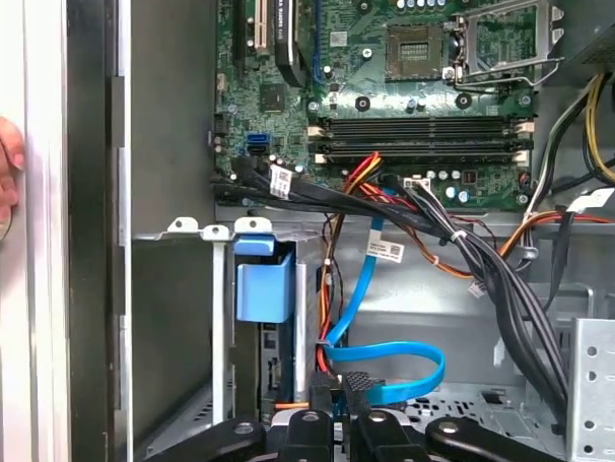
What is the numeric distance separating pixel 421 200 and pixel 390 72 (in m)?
0.112

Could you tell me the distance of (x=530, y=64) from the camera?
27.3 cm

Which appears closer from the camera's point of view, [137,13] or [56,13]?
[137,13]

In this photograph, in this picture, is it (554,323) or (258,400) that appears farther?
(554,323)

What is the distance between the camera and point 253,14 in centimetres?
31.7

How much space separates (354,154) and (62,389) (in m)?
0.352

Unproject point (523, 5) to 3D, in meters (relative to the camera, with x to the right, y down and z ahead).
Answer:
(0.150, -0.157, 0.277)

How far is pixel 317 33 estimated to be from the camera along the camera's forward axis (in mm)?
308

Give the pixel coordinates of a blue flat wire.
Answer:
[390, 349]

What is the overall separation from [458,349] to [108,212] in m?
0.273

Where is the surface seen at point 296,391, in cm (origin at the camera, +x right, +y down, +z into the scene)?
(-0.5, 7.7, 19.3)

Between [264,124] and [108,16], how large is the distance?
0.156 metres

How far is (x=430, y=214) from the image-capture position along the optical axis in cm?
25.1

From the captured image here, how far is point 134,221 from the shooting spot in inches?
7.28

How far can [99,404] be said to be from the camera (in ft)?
0.589

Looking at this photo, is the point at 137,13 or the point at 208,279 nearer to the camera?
the point at 137,13

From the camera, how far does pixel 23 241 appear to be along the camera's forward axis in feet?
1.268

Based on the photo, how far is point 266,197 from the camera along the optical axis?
262mm
